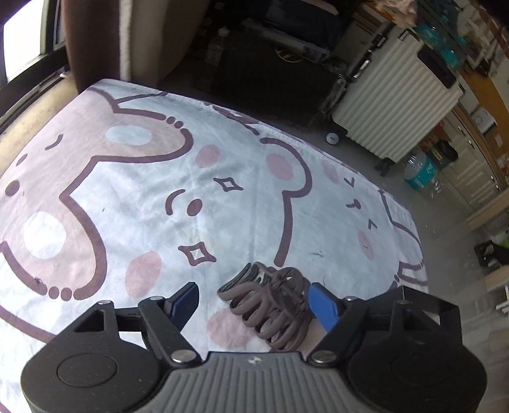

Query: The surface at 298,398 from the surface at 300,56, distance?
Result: roughly 758mm
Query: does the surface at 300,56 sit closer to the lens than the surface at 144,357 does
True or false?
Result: False.
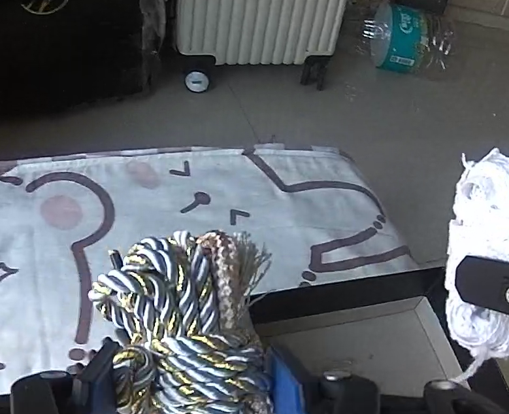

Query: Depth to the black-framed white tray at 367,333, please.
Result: It's 443mm away.
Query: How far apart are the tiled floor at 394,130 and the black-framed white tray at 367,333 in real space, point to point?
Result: About 680mm.
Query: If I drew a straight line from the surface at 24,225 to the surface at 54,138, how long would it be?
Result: Estimated: 409mm.
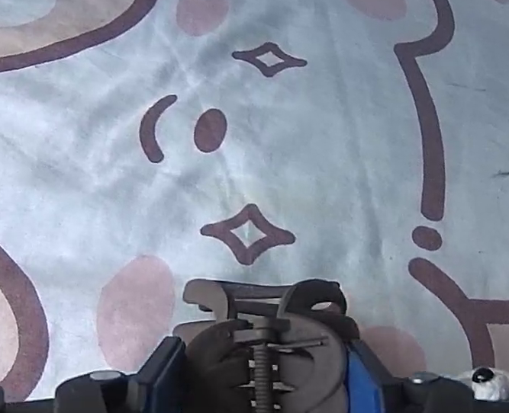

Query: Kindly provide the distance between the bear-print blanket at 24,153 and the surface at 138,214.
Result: approx 62mm
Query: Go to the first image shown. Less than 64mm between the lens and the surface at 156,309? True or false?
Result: False.
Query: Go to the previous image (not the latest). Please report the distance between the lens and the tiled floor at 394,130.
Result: The tiled floor at 394,130 sits about 1029mm away.
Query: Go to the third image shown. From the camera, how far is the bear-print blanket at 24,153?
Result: 241mm, roughly.
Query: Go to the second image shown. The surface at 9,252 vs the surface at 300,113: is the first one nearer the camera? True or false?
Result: True.
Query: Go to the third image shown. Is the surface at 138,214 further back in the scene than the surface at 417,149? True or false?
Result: False.
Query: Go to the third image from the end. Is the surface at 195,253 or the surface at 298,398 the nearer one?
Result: The surface at 298,398 is closer to the camera.
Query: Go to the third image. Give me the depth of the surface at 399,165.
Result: Depth: 272mm.
